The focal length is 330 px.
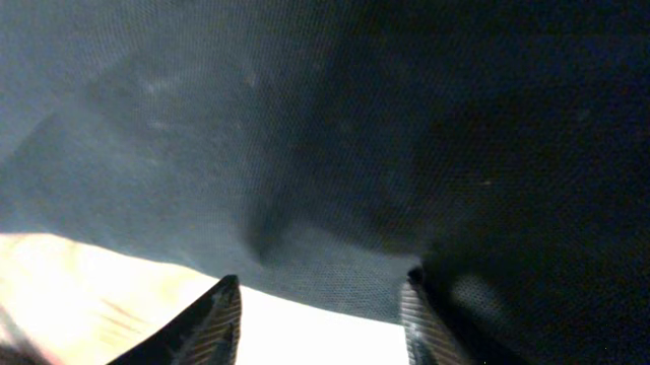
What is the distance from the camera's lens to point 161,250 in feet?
0.503

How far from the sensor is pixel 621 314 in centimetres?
7.4

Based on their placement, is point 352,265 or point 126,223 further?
point 126,223

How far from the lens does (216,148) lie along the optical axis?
11.3 centimetres

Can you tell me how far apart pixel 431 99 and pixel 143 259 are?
0.157 m

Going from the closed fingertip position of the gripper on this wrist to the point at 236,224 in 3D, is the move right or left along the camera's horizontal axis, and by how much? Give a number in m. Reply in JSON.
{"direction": "left", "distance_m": 0.031}

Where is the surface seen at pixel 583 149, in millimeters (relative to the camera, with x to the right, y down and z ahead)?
(53, -6, 66)

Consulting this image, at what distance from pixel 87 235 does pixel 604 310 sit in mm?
223

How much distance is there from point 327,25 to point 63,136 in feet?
0.477

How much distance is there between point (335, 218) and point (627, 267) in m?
0.068

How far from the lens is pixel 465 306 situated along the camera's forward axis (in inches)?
3.54

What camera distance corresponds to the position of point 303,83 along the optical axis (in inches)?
3.41

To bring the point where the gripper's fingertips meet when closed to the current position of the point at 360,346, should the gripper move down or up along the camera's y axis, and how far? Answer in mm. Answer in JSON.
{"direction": "down", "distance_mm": 25}

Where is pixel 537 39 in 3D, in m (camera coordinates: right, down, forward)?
(0.041, -0.027, 0.062)

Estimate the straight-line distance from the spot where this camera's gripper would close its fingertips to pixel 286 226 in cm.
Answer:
2.7

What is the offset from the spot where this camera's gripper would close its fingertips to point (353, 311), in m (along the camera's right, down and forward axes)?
(0.011, 0.009, 0.015)

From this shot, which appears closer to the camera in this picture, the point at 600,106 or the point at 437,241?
the point at 600,106

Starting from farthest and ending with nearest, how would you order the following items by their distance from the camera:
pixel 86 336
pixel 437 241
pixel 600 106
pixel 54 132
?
1. pixel 86 336
2. pixel 54 132
3. pixel 437 241
4. pixel 600 106

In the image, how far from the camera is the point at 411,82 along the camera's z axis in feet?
0.247

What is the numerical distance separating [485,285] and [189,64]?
4.14 inches

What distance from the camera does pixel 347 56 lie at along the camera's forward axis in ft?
0.255

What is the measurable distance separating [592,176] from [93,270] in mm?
243

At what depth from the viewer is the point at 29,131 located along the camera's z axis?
0.535 ft

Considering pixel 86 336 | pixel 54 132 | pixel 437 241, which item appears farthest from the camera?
pixel 86 336

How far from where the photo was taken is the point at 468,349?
6.0 cm

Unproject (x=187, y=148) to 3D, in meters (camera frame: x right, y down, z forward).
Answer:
(-0.049, -0.012, 0.120)
